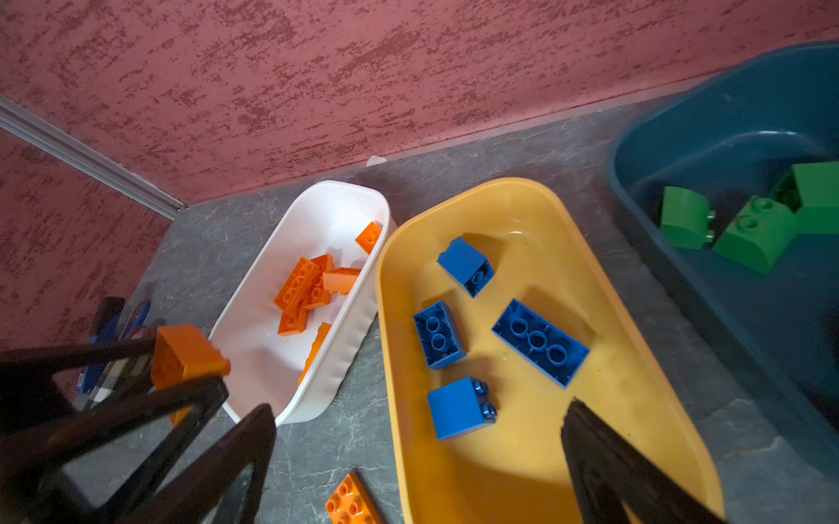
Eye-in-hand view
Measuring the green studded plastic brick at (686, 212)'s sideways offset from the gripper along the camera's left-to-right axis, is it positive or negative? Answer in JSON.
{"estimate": "positive"}
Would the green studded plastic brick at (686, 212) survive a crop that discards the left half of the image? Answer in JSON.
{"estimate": "yes"}
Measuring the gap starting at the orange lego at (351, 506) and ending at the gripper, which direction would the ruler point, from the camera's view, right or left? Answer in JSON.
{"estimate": "right"}
